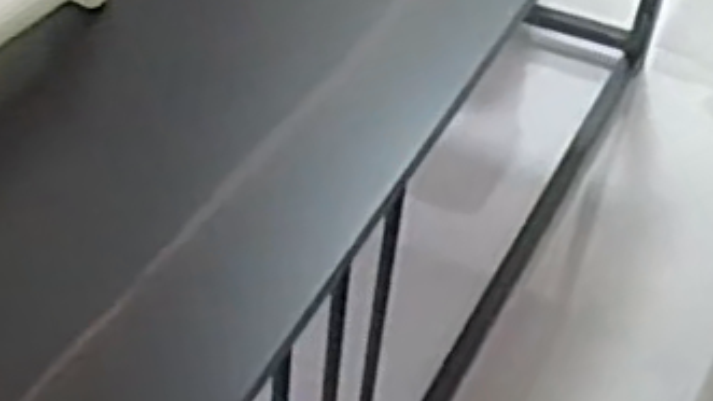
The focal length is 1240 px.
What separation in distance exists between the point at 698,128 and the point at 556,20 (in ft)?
0.78

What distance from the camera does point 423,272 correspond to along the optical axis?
1663 mm

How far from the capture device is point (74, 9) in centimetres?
72.9

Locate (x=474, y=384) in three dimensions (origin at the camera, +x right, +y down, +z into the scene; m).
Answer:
(0.104, 0.162, 1.102)

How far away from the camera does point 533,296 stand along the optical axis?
3.951ft

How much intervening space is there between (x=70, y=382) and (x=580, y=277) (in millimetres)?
773

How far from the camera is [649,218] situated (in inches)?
51.08

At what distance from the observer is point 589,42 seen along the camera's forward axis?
152.3cm

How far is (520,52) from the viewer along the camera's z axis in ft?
5.01

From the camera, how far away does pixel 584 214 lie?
130.9cm

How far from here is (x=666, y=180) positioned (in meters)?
1.34

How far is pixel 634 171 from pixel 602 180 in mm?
34

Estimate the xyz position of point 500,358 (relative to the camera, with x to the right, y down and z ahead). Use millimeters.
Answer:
(130, 144, 1139)

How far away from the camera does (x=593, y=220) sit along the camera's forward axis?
1301mm

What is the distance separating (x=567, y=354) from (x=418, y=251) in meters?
0.58

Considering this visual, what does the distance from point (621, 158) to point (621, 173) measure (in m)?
0.02

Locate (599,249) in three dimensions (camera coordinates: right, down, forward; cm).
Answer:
(24.1, 4.9, 126.9)

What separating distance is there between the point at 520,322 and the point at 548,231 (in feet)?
0.45
